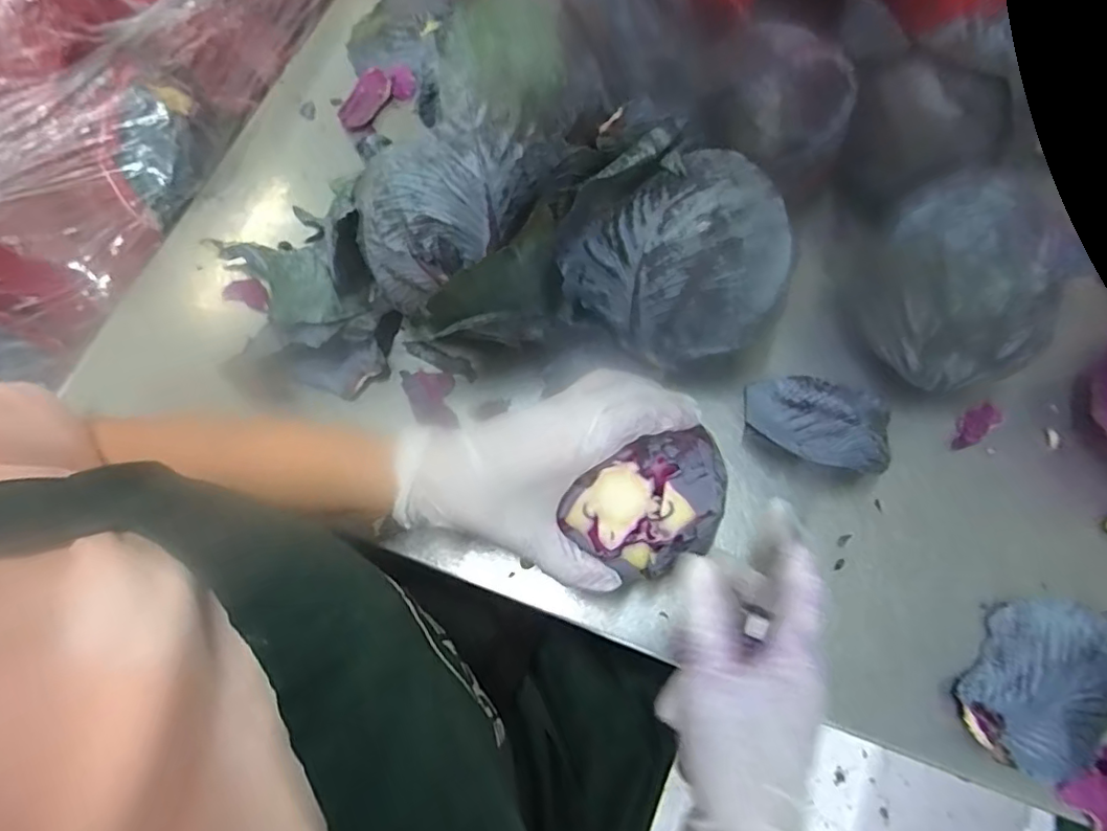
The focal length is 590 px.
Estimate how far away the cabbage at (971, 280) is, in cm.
40.6
